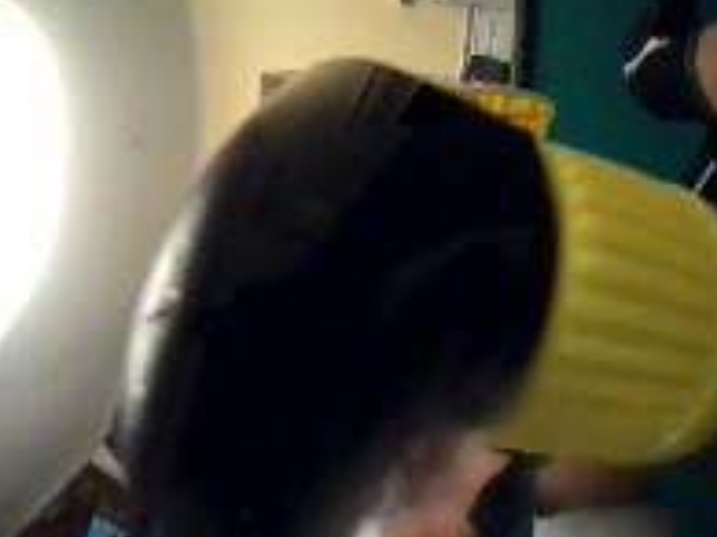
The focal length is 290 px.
Prompt: Measure how far pixel (x=534, y=90) and pixel (x=446, y=57) are from each other. Use centimetres. Digits only.
Response: 198.8

Prompt: Pixel (x=446, y=57) closer than 100 centimeters to the lens? Yes or no?
Response: No

Prompt: depth from camera for pixel (x=571, y=119)
Use centimetres. Digits only.
Response: 35.4

Prompt: Which has the larger distance to the camera, pixel (x=542, y=90) or pixel (x=487, y=71)?
Response: pixel (x=487, y=71)

Prompt: Distance of pixel (x=534, y=90) from the lens? Use centimetres. Digits only.
Response: 53.2

